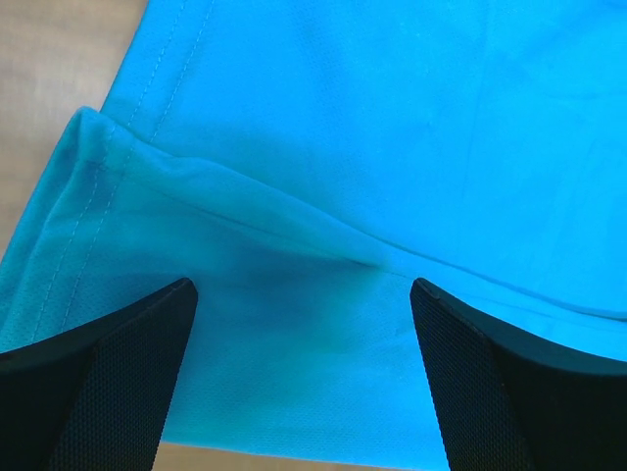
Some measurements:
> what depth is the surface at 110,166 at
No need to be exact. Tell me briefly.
Roughly 133 mm from the viewpoint.
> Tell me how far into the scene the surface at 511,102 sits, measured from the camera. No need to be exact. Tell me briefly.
It's 179 mm away.
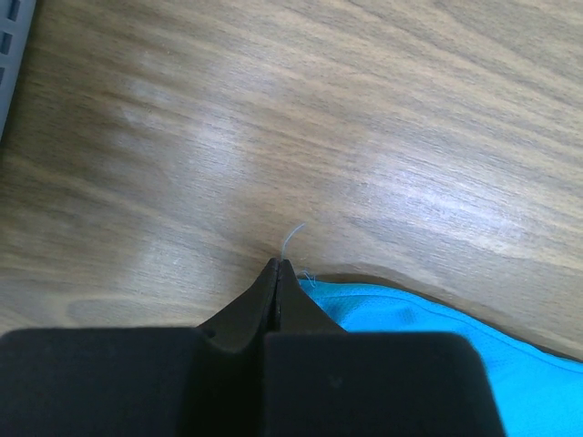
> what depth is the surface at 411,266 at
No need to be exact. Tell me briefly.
Roughly 156 mm from the viewpoint.
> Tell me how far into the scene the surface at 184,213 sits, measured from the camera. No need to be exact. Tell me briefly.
It's 147 mm away.
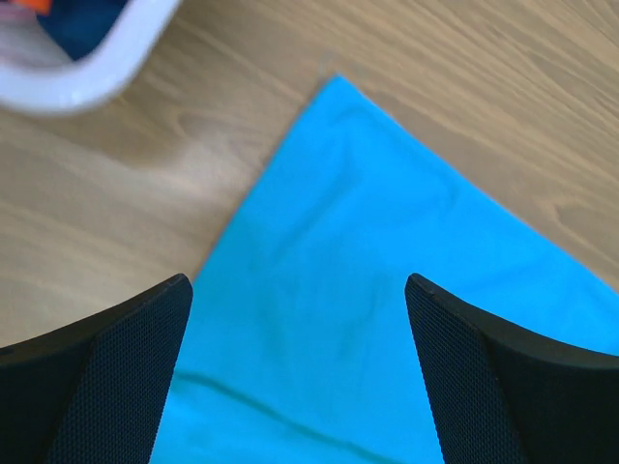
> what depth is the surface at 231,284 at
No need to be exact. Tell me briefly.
Roughly 258 mm from the viewpoint.
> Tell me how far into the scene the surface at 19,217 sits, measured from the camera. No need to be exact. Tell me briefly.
It's 228 mm away.
